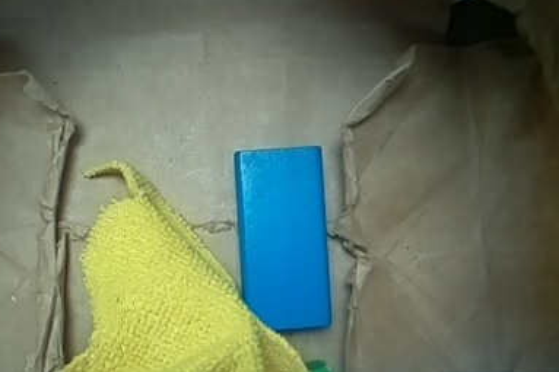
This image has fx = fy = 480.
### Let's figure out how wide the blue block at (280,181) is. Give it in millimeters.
29 millimeters, roughly.

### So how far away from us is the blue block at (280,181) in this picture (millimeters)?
It's roughly 161 millimeters from the lens.

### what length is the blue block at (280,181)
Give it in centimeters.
Roughly 6.1 centimeters.

